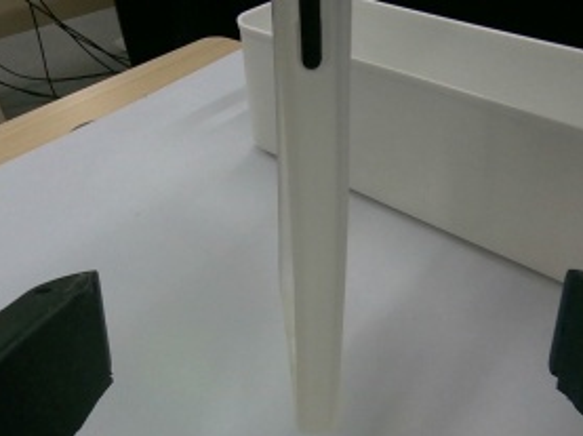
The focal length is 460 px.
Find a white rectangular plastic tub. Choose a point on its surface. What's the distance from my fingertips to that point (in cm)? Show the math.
Where the fingertips would meet: pixel (331, 283), depth ≈ 11.4 cm
White rectangular plastic tub: pixel (489, 108), depth ≈ 22.6 cm
Forward = object depth - fingertip depth = 22.6 - 11.4 = 11.2 cm
Right of the fingertips ≈ 8.8 cm
Down from the fingertips ≈ -7.9 cm
Total distance = sqrt(forward^2 + right^2 + down^2) = sqrt(11.2^2 + 8.8^2 + (-7.9)^2) = 16.3 cm
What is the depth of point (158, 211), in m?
0.307
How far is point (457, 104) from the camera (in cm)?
23.4
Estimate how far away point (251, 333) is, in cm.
23.9
